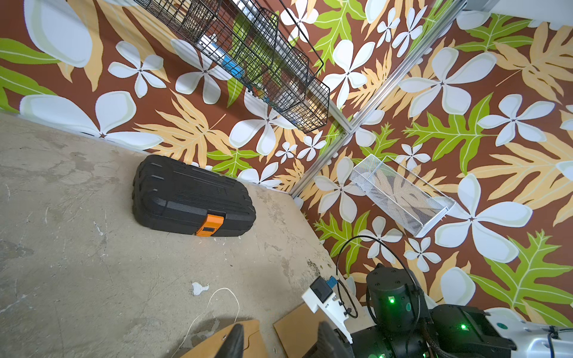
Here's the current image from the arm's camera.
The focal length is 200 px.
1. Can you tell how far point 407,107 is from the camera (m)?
Approx. 0.75 m.
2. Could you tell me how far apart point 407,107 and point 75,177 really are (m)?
Approx. 0.94 m.
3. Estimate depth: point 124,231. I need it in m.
Approx. 0.31 m.
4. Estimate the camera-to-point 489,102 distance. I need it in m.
Approx. 0.60 m.
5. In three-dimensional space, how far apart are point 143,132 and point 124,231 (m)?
Approx. 0.26 m.
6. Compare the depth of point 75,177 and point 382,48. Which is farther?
Point 382,48.
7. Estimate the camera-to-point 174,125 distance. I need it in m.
Approx. 0.50 m.
